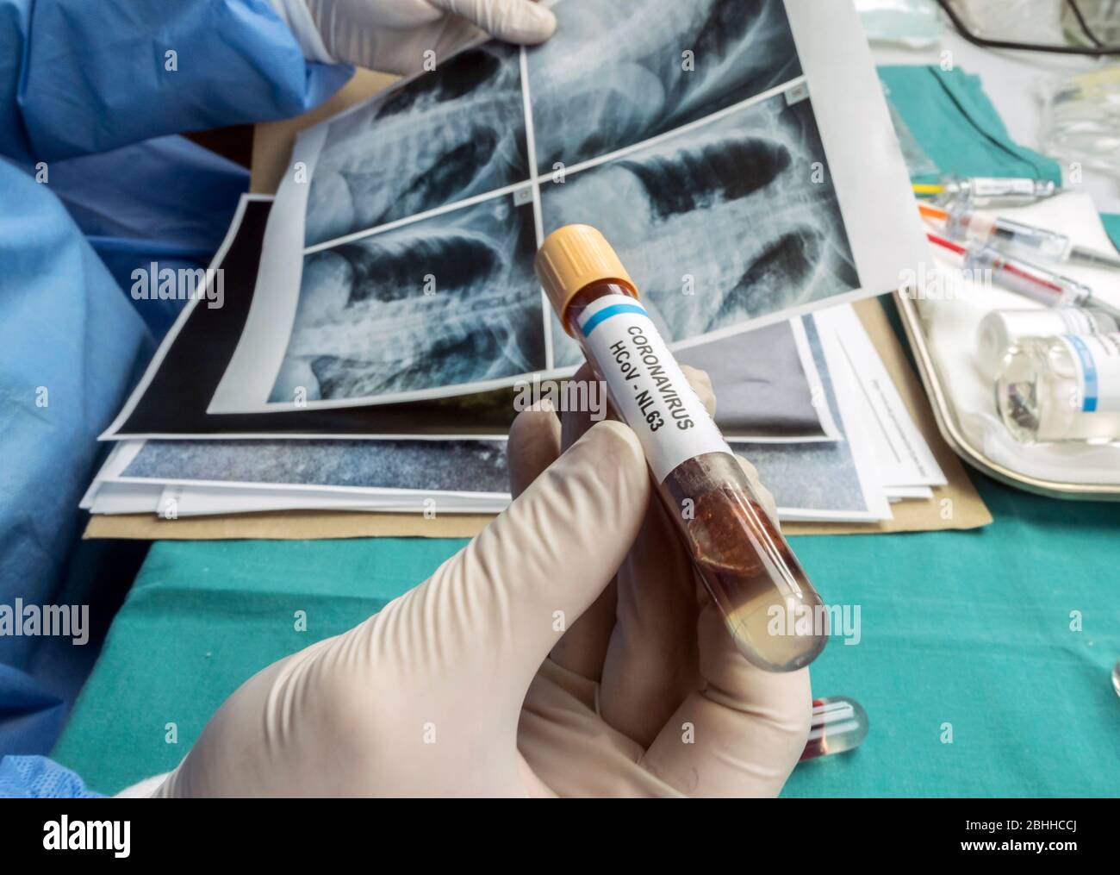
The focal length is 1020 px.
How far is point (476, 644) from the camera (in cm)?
23.8
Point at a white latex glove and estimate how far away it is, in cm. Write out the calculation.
Location: (503, 672)
Endpoints: (158, 793), (807, 672)
Apparent span = √((807 − 158)² + (793 − 672)²) = 660 px
True span ≈ 15.9 cm
Distance from the camera = focal length × true span / apparent span = 1020 × 15.9 / 660 = 24.6 cm
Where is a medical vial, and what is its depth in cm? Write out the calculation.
Location: (684, 453)
Endpoints: (556, 232), (802, 665)
Apparent span = √((802 − 556)² + (665 − 232)²) = 498 px
True span ≈ 11.9 cm
Distance from the camera = focal length × true span / apparent span = 1020 × 11.9 / 498 = 24.4 cm
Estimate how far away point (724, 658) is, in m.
0.26
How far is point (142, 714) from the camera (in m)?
0.29
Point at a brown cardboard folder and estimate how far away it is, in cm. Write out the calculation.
Location: (347, 521)
Endpoints: (92, 521), (959, 460)
Apparent span = √((959 − 92)² + (521 − 460)²) = 869 px
True span ≈ 28.4 cm
Distance from the camera = focal length × true span / apparent span = 1020 × 28.4 / 869 = 33.3 cm
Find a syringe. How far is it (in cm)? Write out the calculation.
Location: (989, 190)
Endpoints: (914, 190), (1057, 190)
Apparent span = 1057 − 914 = 143 px
True span ≈ 6.1 cm
Distance from the camera = focal length × true span / apparent span = 1020 × 6.1 / 143 = 43.5 cm
